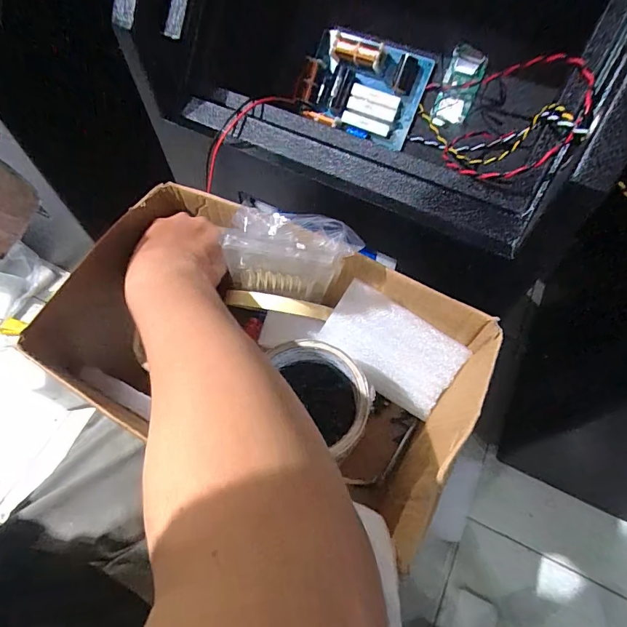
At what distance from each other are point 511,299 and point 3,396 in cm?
101.0

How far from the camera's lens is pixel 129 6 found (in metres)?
0.365

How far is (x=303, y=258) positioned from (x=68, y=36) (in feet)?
1.349

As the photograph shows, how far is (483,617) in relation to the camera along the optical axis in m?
0.693

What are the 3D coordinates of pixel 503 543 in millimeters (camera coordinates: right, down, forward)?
(346, 418, 743)

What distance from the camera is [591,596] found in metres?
0.704

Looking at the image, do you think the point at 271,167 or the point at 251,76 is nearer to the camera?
the point at 271,167

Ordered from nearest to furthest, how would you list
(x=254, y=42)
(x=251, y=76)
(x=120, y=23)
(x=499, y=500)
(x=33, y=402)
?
(x=120, y=23)
(x=254, y=42)
(x=251, y=76)
(x=499, y=500)
(x=33, y=402)

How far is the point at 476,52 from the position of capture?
0.463 m

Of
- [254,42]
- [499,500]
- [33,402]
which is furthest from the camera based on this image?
[33,402]

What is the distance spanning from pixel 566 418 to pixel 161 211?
0.564 meters

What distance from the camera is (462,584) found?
716 mm

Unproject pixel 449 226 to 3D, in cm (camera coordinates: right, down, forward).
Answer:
(13.2, -8.4, 39.5)

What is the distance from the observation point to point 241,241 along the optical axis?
0.940 feet

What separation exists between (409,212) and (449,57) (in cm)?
21.9

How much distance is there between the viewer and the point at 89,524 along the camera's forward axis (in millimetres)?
354

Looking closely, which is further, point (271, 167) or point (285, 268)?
point (271, 167)

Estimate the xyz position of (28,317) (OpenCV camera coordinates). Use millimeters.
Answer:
(-659, 9, 947)

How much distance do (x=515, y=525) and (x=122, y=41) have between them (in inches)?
36.98

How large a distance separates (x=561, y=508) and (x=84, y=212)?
984 mm

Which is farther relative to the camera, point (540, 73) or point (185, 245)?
point (540, 73)

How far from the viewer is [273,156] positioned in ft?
1.443

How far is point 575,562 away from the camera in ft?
2.386
